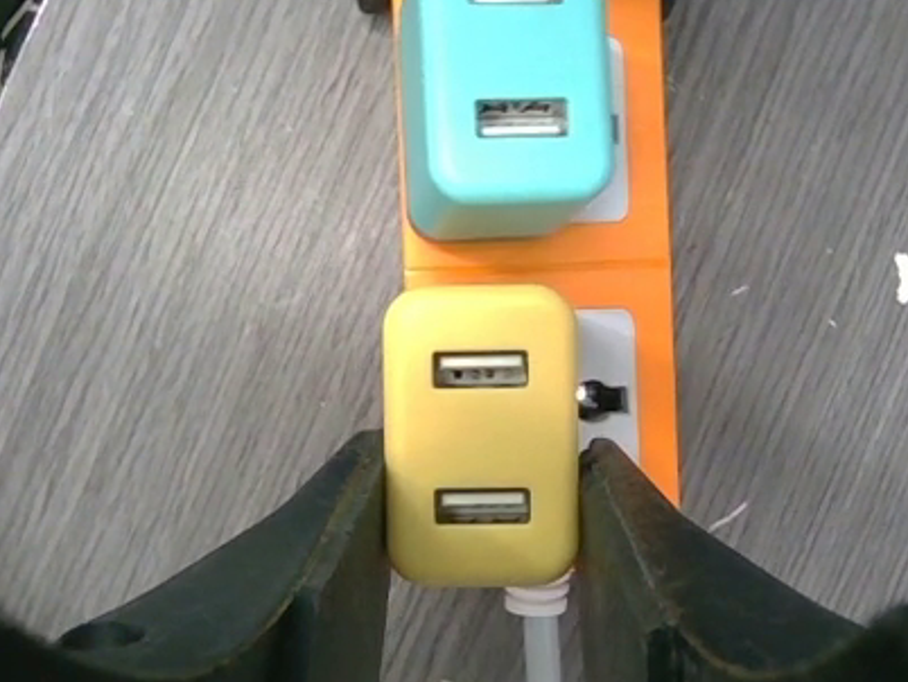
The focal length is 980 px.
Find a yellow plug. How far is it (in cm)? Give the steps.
Pixel: (479, 339)
Opposite edges: (479, 285), (479, 586)
Apparent size = 586 − 285 = 301 px
Real size ≈ 4.0 cm
Depth = focal length × real size / apparent size = 980 × 4.0 / 301 = 13.0 cm
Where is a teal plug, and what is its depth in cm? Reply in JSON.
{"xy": [507, 50], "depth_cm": 12.8}
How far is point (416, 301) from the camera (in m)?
0.130
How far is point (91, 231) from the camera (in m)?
0.200
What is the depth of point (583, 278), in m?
0.174
